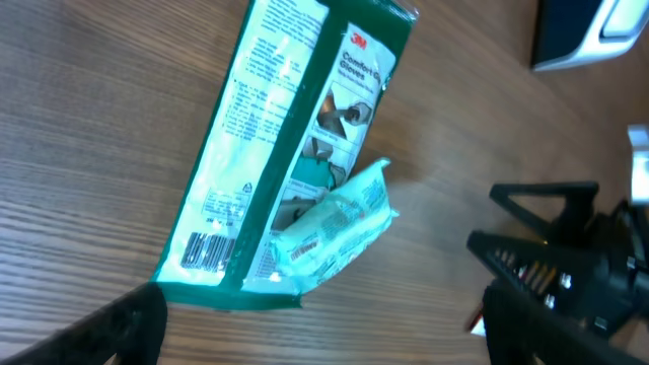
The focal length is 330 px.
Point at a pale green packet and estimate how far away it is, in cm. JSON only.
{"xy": [337, 229], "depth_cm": 27.3}
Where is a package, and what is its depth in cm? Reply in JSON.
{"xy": [318, 51], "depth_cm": 25.7}
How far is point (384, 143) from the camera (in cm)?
32.0
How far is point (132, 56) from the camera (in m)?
0.21
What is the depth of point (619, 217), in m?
0.24
